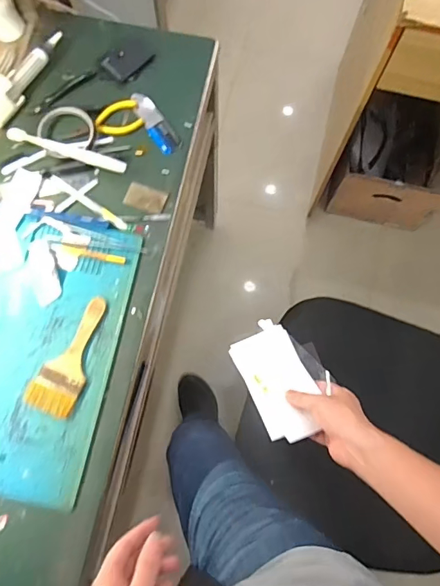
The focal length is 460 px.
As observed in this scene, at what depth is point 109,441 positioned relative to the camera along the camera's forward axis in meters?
0.609

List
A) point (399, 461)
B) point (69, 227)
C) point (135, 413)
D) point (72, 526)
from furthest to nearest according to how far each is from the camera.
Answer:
point (135, 413) > point (69, 227) > point (72, 526) > point (399, 461)

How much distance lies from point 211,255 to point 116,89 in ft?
2.837

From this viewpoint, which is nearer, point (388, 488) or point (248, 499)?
point (388, 488)

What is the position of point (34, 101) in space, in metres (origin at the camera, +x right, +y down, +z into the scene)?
(-0.292, -0.302, 0.718)

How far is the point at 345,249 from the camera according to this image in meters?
1.436

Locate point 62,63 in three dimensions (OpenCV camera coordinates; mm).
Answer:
(-256, -375, 743)

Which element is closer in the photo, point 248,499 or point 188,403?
point 248,499

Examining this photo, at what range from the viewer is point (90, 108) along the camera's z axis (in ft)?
2.341

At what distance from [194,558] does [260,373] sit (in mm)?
260

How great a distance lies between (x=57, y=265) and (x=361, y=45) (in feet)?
3.754

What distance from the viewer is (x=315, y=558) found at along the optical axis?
19.35 inches

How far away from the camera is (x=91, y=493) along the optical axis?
0.592m

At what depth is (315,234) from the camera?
1483 millimetres

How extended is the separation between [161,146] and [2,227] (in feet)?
0.869

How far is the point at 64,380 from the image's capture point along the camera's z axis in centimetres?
61.4

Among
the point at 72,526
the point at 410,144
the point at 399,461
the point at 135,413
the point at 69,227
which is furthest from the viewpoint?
the point at 410,144

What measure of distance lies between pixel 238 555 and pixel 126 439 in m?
0.270

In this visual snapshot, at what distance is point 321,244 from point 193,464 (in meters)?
0.939

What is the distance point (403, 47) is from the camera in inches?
31.36

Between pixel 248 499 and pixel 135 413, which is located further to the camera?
pixel 135 413

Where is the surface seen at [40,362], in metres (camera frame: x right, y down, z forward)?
(-0.247, 0.095, 0.629)

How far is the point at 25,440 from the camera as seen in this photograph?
1.981 ft
